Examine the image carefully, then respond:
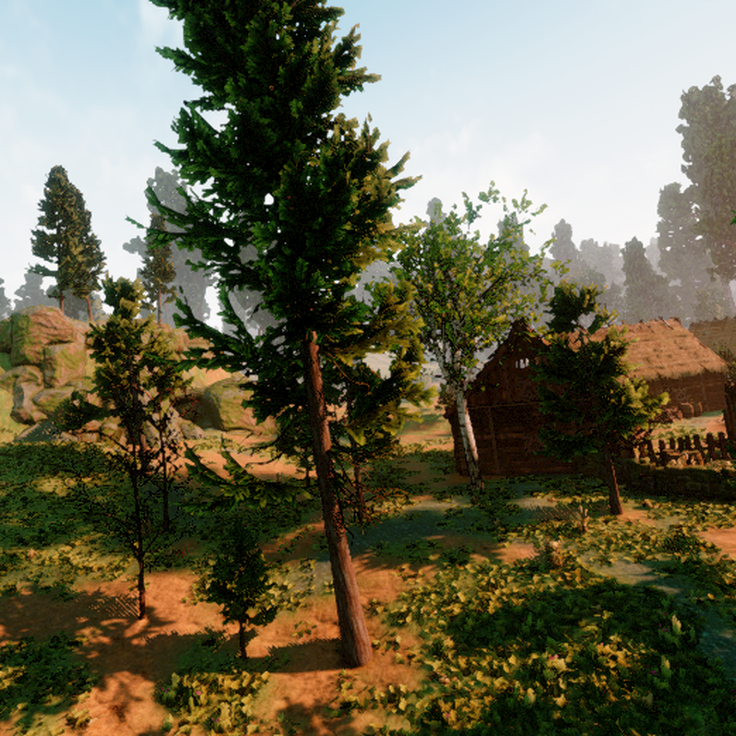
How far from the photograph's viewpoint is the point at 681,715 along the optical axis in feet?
30.7

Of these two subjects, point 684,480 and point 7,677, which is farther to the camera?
point 684,480

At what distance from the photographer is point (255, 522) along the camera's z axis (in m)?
21.1

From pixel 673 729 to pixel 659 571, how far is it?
536 cm

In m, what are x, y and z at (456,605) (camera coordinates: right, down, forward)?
(2.49, 6.80, 13.70)

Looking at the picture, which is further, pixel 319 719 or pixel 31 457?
pixel 31 457

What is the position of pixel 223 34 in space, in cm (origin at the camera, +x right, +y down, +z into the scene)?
(-357, -824, 1040)

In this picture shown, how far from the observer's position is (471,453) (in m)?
22.7

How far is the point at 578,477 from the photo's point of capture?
74.7 feet

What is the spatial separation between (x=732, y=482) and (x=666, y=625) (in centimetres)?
559

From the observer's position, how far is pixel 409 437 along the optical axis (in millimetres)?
42143

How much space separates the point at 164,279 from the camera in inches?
2309

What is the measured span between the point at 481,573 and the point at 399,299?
29.9ft

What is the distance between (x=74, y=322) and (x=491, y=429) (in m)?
35.8

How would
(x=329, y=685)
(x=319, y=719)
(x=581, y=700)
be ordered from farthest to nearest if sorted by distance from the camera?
1. (x=329, y=685)
2. (x=319, y=719)
3. (x=581, y=700)

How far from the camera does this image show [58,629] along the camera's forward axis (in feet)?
46.6

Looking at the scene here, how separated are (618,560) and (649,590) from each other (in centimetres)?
183

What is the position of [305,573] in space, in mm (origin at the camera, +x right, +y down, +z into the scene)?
(-2324, 7369, 16756)

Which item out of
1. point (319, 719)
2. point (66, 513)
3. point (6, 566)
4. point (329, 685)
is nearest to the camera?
point (319, 719)

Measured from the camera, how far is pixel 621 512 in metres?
17.8

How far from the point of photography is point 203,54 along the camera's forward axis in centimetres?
1089

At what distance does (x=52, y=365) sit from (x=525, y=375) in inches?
1337

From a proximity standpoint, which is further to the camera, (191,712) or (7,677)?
(7,677)
